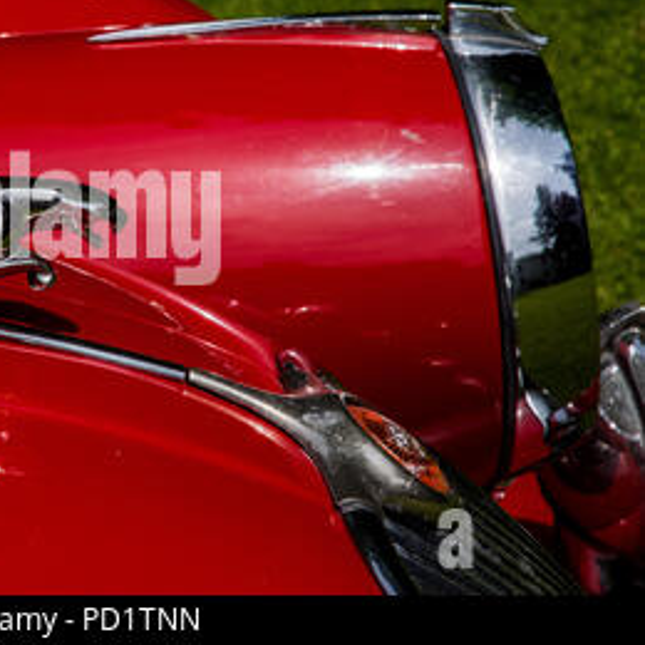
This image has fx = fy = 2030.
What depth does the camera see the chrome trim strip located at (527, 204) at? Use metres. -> 0.896 m
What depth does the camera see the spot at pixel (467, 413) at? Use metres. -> 0.927 m
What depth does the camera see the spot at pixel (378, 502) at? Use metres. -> 0.788 m
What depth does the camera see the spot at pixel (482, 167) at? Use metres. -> 0.897 m
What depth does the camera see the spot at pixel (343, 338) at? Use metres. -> 0.904 m
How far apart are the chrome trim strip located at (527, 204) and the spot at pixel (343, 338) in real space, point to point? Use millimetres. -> 100 mm
